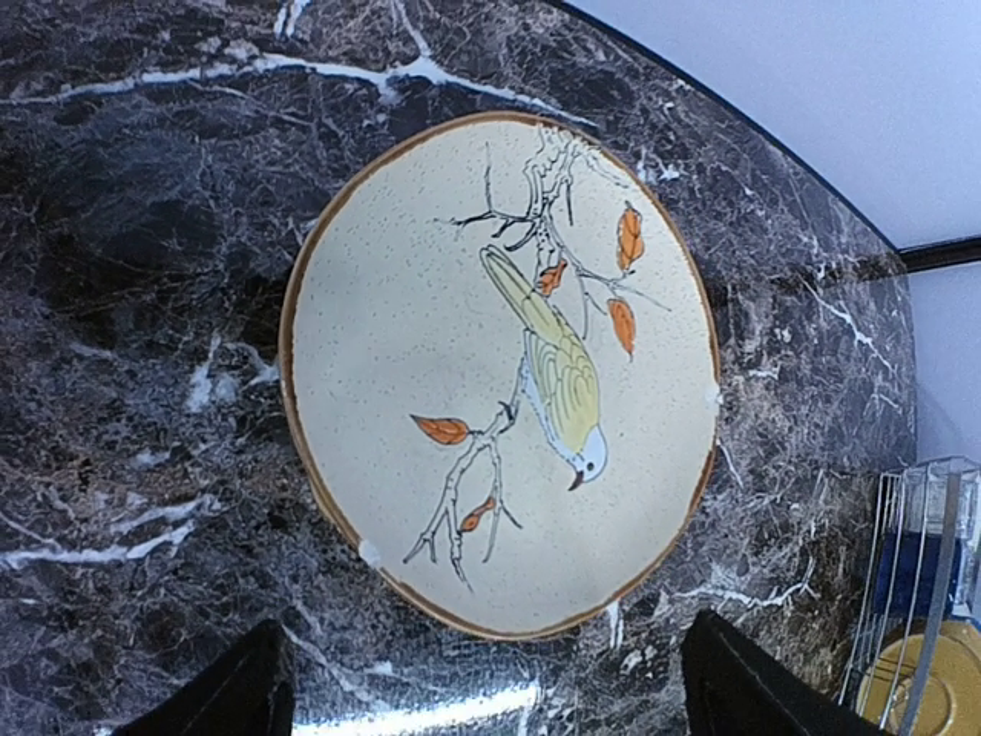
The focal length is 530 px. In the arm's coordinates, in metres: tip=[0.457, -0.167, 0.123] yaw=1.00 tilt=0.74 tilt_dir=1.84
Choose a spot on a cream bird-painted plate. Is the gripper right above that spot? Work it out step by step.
Cream bird-painted plate: at (498, 351)
Going straight down, the gripper lands at: (375, 571)
Offset right in the image ≈ 0.054 m
Offset up in the image ≈ 0.071 m
Image right, in the arm's axes = (cos(yaw), sin(yaw)) = (cos(1.00), sin(1.00)) = (0.540, 0.841)
Image up, in the arm's axes = (-sin(yaw), cos(yaw)) = (-0.841, 0.540)
Move = offset right × image right + offset up × image up = 0.054 × (0.540, 0.841) + 0.071 × (-0.841, 0.540) = (-0.031, 0.084) m
Target = tip + move = (0.457, -0.167) + (-0.031, 0.084) = (0.426, -0.083) m
Length of the move = √((-0.031)² + 0.084²) = 0.090 m
Lined up (within 0.02 m)? 0.090 ≥ 0.02, so no
